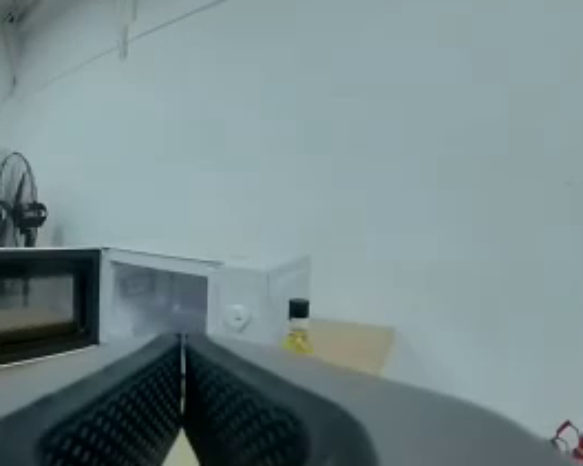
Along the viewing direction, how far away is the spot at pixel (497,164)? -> ~38.5 in.
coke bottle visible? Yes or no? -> No.
